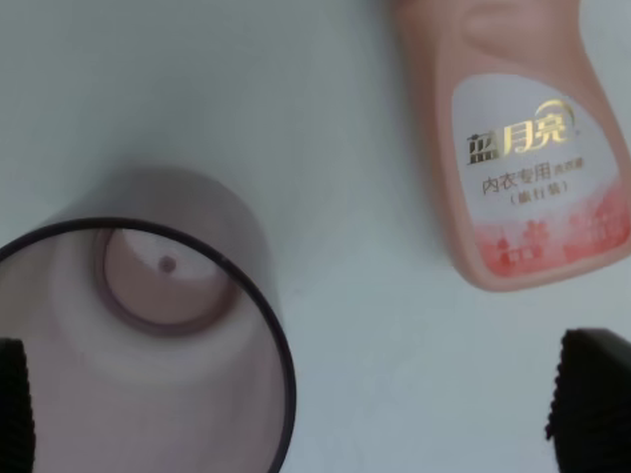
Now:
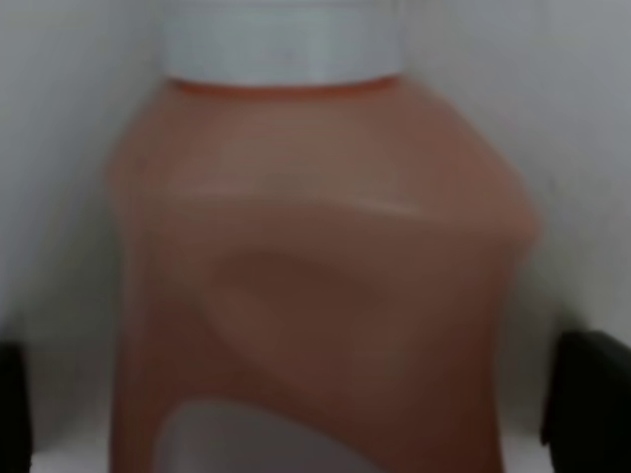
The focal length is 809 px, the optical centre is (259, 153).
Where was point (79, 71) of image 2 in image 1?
out of view
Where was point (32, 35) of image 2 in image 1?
out of view
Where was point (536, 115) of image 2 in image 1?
out of view
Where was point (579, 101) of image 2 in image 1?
out of view
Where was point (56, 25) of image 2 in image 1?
out of view
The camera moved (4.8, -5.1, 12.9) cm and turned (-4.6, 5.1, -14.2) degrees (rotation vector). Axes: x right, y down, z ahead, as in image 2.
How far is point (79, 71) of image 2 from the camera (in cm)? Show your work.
Same point in image 1: out of view, so can't triangulate
Estimated depth ≈ 10.6 cm
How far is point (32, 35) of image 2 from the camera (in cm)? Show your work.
Same point in image 1: out of view, so can't triangulate
Estimated depth ≈ 10.5 cm
